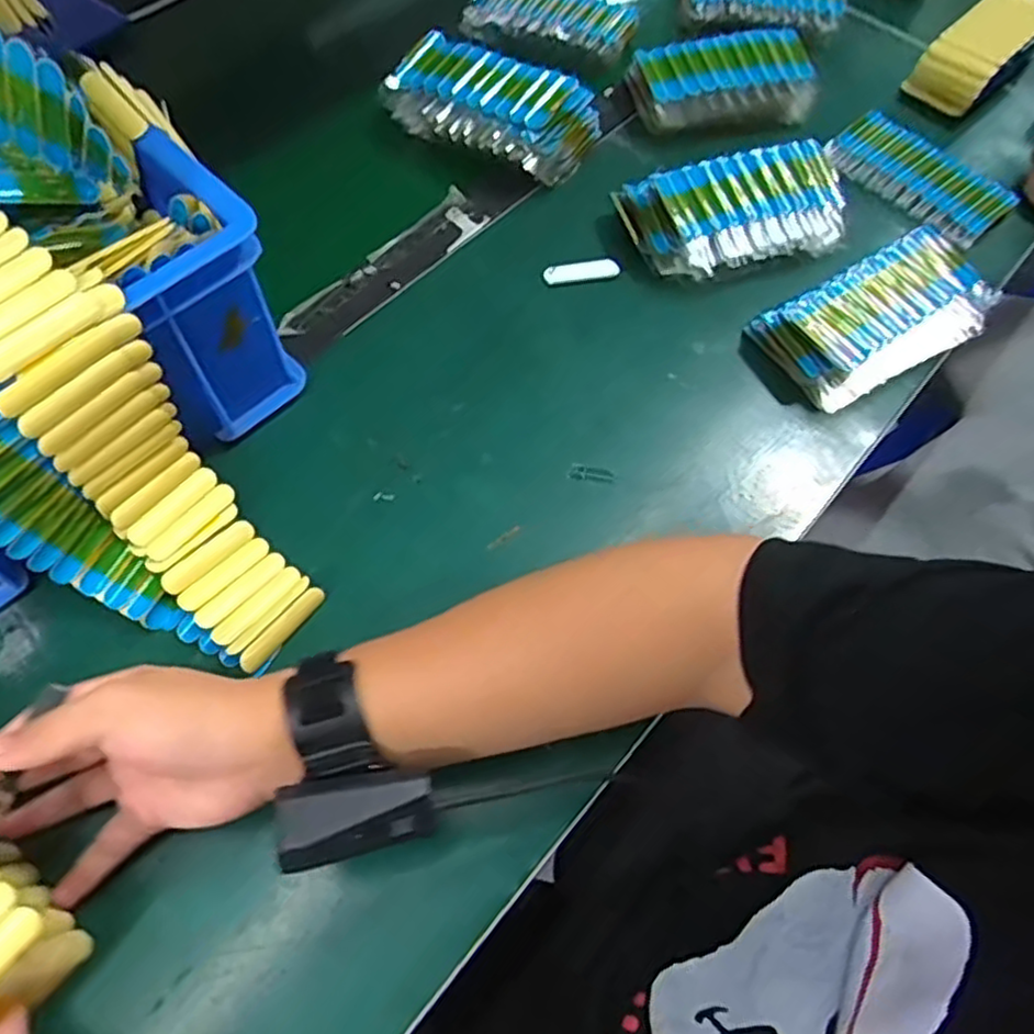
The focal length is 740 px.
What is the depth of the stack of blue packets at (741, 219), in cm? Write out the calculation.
Endpoints: (626, 231), (842, 188)
Real span ≈ 17.9 cm
Span in pixels = √((842 - 626)² + (231 - 188)²) = 220 px
Distance = focal length × real span / span in pixels = 740 × 17.9 / 220 = 60.2 cm
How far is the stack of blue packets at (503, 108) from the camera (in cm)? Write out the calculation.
Endpoints: (395, 67), (594, 143)
Real span ≈ 18.7 cm
Span in pixels = √((594 - 395)² + (143 - 67)²) = 213 px
Distance = focal length × real span / span in pixels = 740 × 18.7 / 213 = 65.0 cm
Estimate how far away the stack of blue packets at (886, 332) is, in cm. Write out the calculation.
Endpoints: (781, 370), (973, 266)
Real span ≈ 17.0 cm
Span in pixels = √((973 - 781)² + (370 - 266)²) = 218 px
Distance = focal length × real span / span in pixels = 740 × 17.0 / 218 = 57.7 cm
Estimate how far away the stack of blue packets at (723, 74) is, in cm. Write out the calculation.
Endpoints: (626, 84), (817, 72)
Real span ≈ 17.9 cm
Span in pixels = √((817 - 626)² + (84 - 72)²) = 191 px
Distance = focal length × real span / span in pixels = 740 × 17.9 / 191 = 69.4 cm
